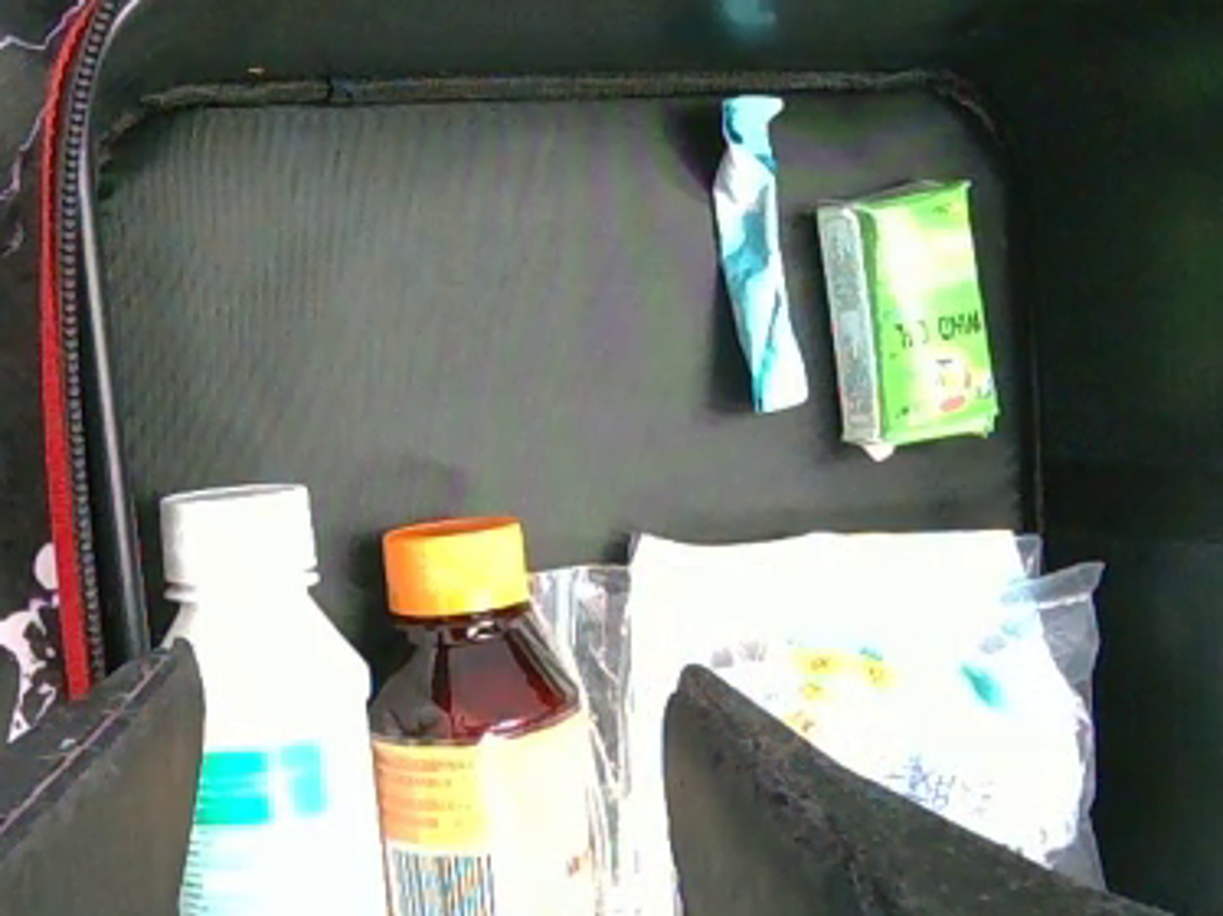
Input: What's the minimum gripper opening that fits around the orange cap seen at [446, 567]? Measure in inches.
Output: 0.7
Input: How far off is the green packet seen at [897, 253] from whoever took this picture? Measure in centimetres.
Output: 29.2
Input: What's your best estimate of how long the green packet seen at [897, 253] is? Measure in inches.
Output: 2.3
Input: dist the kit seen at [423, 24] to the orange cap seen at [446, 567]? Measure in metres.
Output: 0.103
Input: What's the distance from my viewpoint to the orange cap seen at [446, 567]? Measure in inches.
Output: 9.9
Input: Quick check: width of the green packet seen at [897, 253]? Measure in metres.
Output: 0.034
